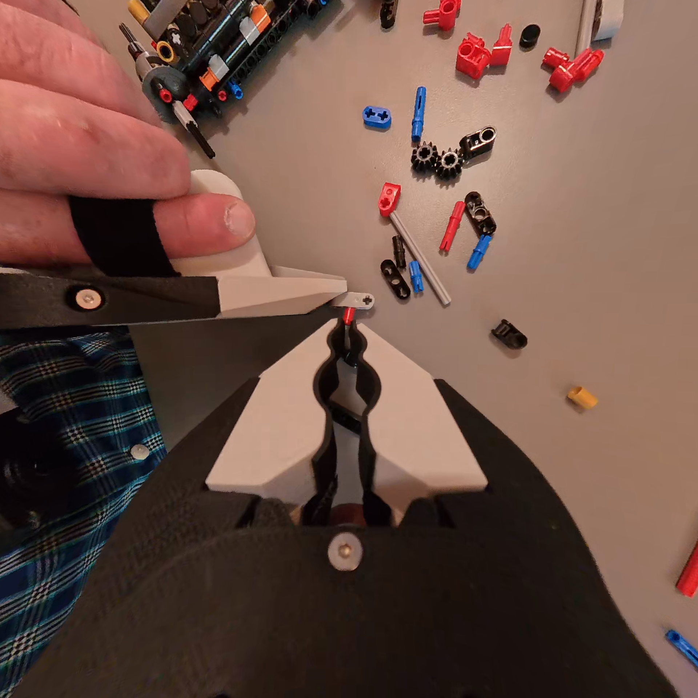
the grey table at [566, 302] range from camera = 137 millimeters
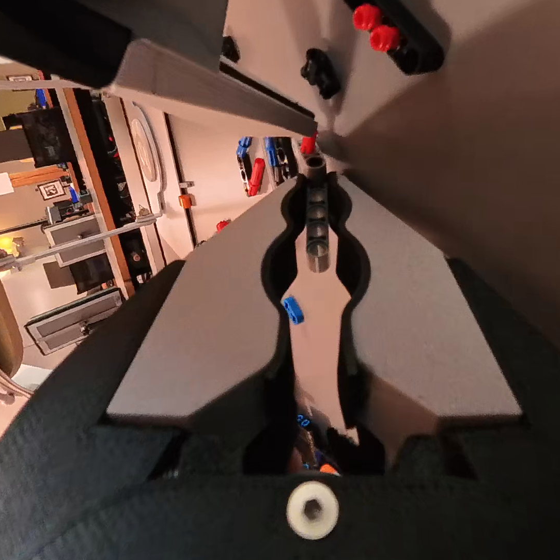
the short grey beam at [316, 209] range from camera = 130 millimeters
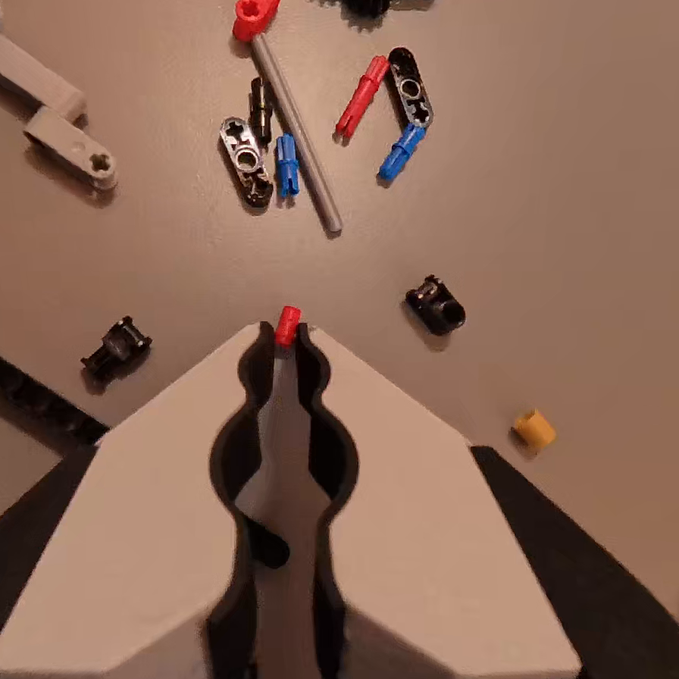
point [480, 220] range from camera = 176 millimeters
